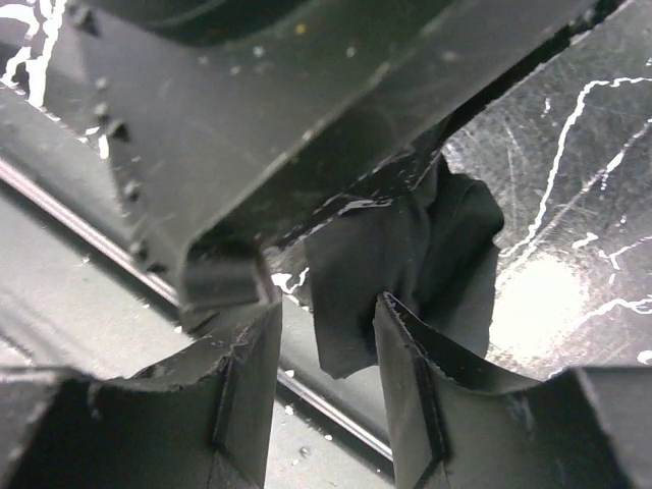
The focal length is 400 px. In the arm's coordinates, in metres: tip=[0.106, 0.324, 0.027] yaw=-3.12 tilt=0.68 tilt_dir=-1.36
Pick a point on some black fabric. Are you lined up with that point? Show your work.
Black fabric: pixel (424, 249)
Going straight down, the gripper lands at: (325, 300)
Gap right in the picture ≈ 0.035 m
Gap up in the picture ≈ 0.020 m
Picture right, in the arm's axes = (cos(yaw), sin(yaw)) = (cos(-3.12), sin(-3.12)) = (-1.000, -0.022)
Picture up, in the arm's axes = (-sin(yaw), cos(yaw)) = (0.022, -1.000)
Move = gap right × picture right + gap up × picture up = 0.035 × (-1.000, -0.022) + 0.020 × (0.022, -1.000) = (-0.035, -0.021) m
Goal = tip + move = (0.106, 0.324) + (-0.035, -0.021) = (0.071, 0.303) m
Length of the move = √((-0.035)² + (-0.021)²) = 0.041 m
Lined up (within 0.02 m)? 0.041 ≥ 0.02, so no
